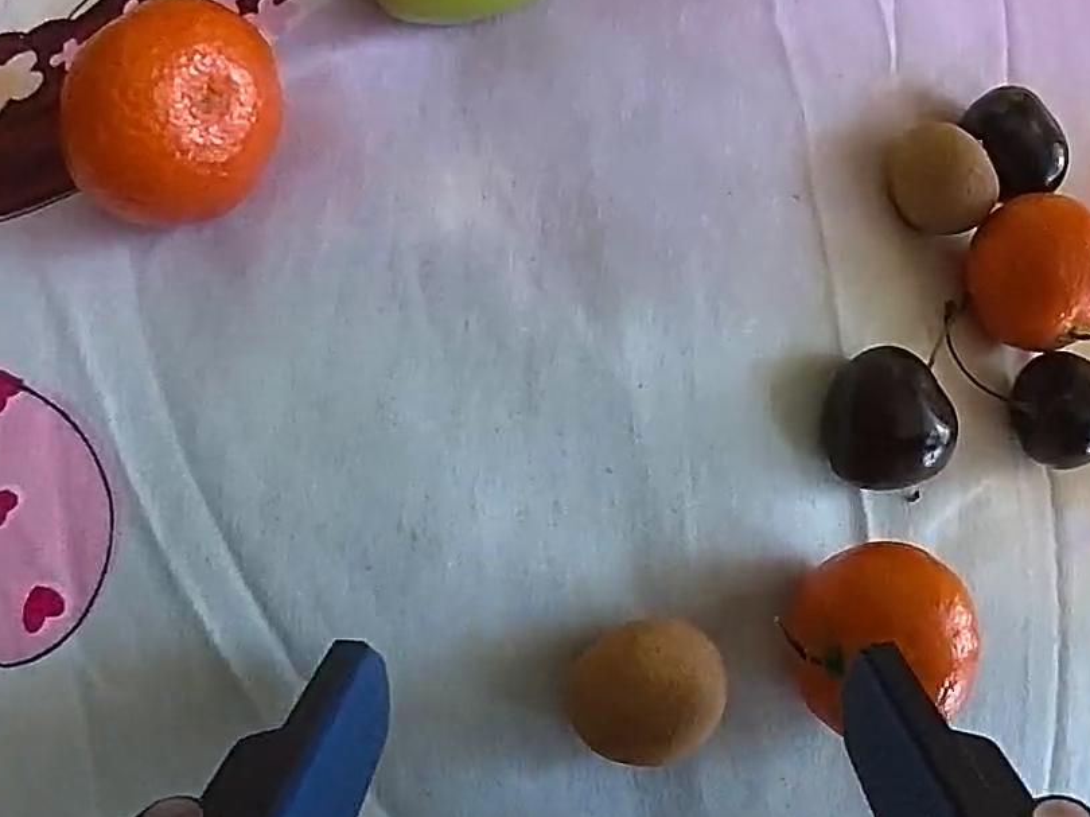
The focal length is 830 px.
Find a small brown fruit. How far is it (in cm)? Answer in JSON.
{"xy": [649, 689], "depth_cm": 12.9}
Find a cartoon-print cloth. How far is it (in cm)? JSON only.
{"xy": [477, 325], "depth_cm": 14.8}
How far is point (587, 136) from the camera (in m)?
0.16
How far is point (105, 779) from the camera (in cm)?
11.7
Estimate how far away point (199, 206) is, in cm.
12.3
